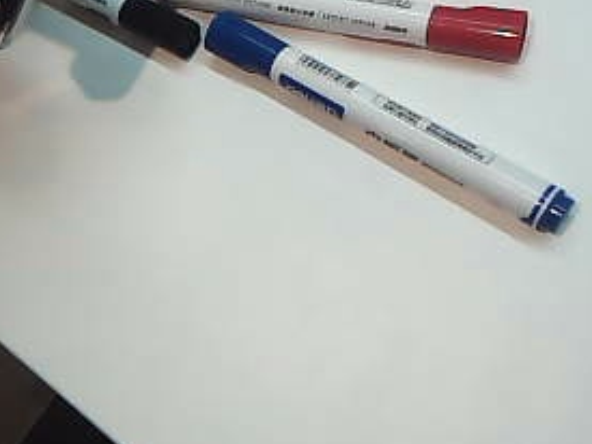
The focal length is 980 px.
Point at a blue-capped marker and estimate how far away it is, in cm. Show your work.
Pixel: (532, 199)
Opposite edges: (210, 29), (570, 220)
Apparent size = sqrt((570 - 210)^2 + (220 - 29)^2) = 408 px
Real size: about 14.4 cm
Distance = focal length * real size / apparent size = 980 * 14.4 / 408 = 34.6 cm
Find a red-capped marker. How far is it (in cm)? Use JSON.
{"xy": [489, 33], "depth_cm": 33.2}
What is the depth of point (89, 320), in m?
0.38
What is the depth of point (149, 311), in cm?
37.0
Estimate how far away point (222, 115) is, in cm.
37.7
